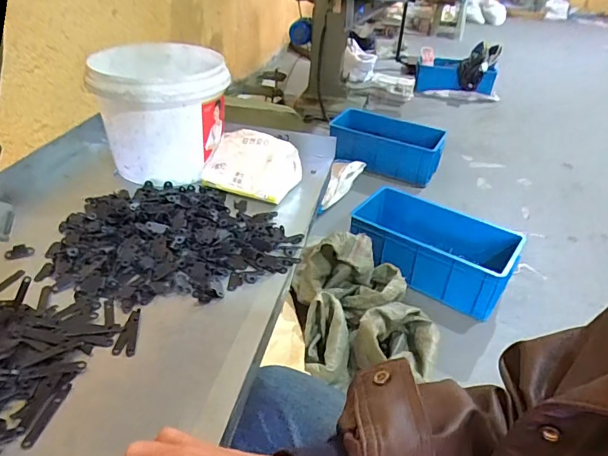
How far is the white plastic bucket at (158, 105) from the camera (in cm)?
67.4
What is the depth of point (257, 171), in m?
0.594
